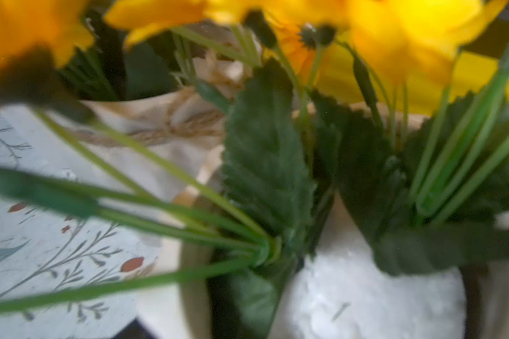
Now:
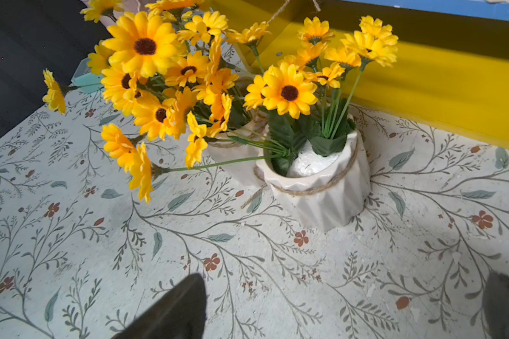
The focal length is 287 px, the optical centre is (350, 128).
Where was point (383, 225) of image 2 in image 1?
out of view
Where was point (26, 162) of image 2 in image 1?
out of view
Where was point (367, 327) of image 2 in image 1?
out of view
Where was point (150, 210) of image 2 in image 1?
out of view
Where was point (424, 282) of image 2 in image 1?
out of view
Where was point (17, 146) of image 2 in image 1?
out of view
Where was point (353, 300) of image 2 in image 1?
out of view
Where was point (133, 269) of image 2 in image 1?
out of view
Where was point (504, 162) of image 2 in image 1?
out of view
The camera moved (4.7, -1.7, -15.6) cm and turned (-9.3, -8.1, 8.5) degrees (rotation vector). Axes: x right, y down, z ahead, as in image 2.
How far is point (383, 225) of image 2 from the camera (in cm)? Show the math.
Match in image 1: out of view, so can't triangulate
Depth by eye: about 26.3 cm
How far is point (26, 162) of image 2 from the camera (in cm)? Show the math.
Match in image 1: out of view, so can't triangulate
Depth by eye: about 41.4 cm
